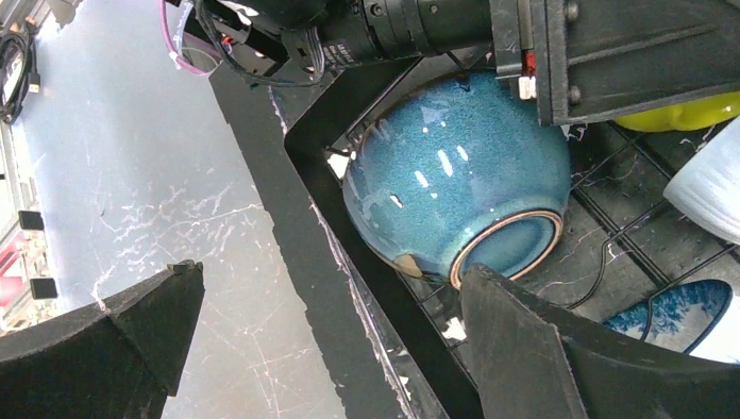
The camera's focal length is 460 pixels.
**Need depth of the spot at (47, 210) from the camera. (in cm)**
About 63.8 cm.

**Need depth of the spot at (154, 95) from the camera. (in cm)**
About 52.8 cm.

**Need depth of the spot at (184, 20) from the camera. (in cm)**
About 50.8 cm.

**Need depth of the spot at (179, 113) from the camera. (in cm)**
About 50.1 cm.

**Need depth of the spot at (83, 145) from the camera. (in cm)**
About 60.2 cm.

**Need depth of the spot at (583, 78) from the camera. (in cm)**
About 17.4 cm.

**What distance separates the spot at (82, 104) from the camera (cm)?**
About 61.5 cm.

